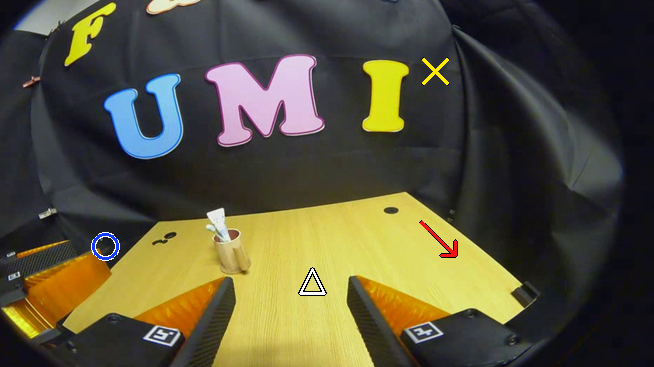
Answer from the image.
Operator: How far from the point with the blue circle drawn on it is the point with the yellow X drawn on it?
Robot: About 1630 mm
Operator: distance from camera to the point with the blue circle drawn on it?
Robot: About 611 mm
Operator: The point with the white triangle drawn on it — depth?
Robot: About 479 mm
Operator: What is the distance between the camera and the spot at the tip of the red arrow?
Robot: About 502 mm
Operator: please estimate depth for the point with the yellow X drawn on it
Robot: About 693 mm
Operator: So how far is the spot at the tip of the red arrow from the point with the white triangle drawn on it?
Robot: About 375 mm
